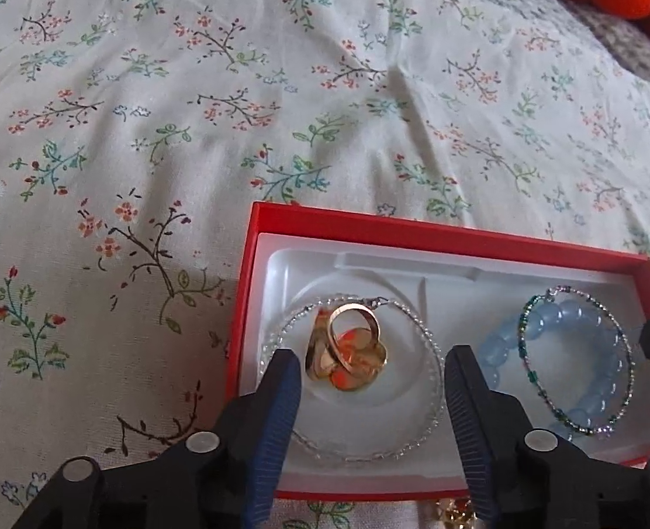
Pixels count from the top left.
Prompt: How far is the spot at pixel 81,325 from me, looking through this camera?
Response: 0.157m or so.

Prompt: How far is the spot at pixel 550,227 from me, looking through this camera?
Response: 0.240m or so.

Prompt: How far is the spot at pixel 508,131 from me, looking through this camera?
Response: 0.303m or so.

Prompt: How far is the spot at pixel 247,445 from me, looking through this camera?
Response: 0.079m or so.

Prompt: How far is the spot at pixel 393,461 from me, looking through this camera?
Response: 0.127m or so.

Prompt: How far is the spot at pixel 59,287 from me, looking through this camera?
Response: 0.163m or so.

